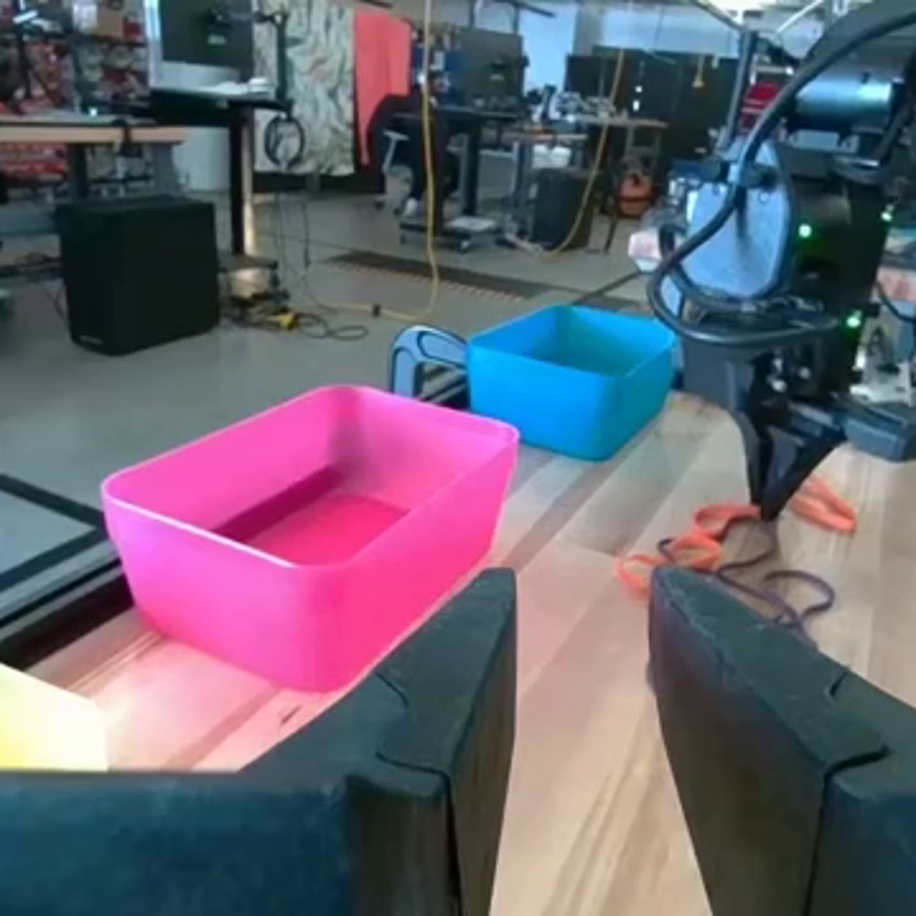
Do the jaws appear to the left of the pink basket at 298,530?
Nope.
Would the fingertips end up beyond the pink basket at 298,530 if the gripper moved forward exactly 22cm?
Nope.
